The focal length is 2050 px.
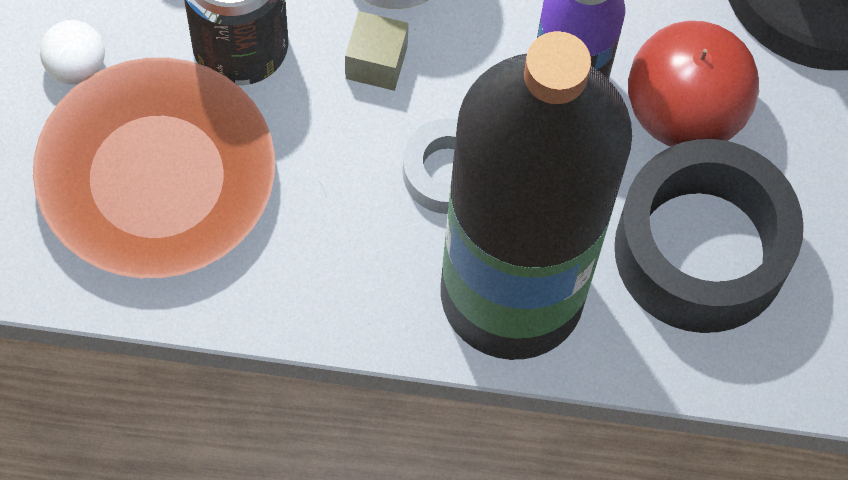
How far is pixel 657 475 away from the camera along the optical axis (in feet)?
6.019

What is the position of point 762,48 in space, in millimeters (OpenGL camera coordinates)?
(216, 122, -1306)

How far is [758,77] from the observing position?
124.8 centimetres

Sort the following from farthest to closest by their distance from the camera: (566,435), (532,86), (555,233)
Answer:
(566,435) → (555,233) → (532,86)

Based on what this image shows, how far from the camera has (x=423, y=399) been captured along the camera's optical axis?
1.855m

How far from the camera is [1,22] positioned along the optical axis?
1.297 m

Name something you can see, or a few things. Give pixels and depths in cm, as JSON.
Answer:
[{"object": "cube", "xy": [376, 50], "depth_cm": 126.1}, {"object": "bottle", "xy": [531, 197], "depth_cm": 100.3}]

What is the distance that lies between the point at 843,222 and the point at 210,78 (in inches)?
15.79

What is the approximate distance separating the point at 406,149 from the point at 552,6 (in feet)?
0.442

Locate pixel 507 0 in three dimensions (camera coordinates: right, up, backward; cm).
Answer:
(5.4, 15.4, -131.3)

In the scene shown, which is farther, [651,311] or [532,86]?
[651,311]

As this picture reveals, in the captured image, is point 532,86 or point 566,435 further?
point 566,435

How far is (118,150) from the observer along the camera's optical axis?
1263 millimetres

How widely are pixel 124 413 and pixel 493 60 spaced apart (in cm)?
68.4

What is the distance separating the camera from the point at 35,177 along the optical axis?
1.237 meters

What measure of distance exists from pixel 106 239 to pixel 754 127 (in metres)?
0.408

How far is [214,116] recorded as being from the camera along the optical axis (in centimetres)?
126.7

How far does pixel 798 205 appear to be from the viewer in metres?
1.214
